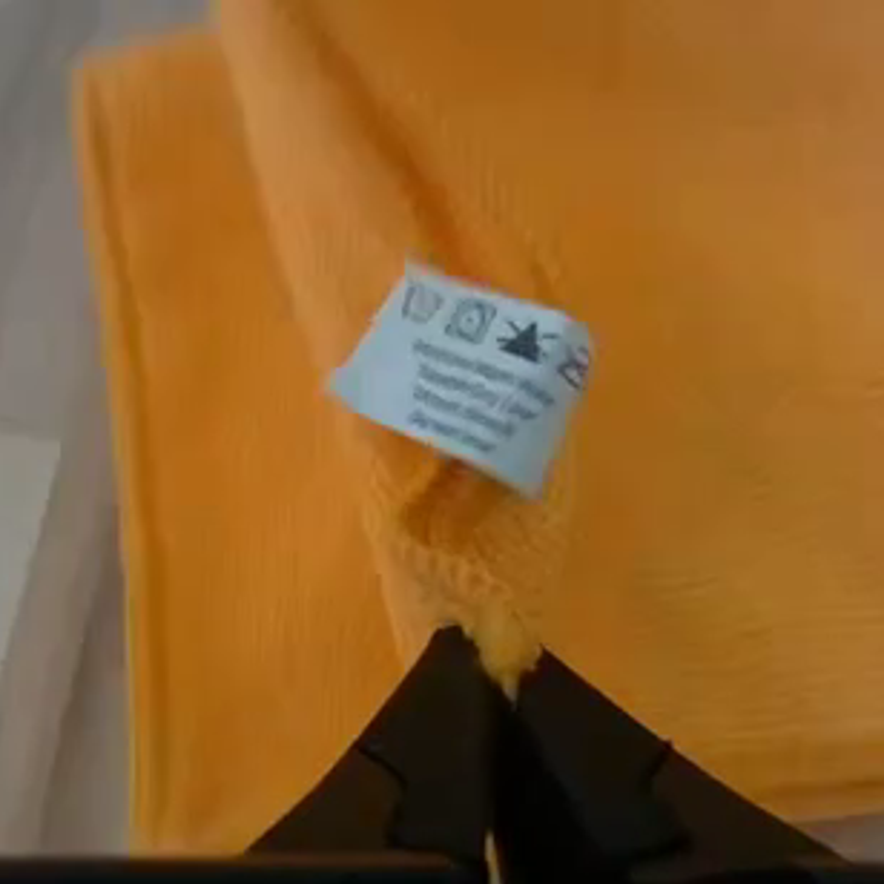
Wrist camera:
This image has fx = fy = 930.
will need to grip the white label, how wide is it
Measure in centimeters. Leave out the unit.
2.7
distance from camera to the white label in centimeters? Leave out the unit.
11.2
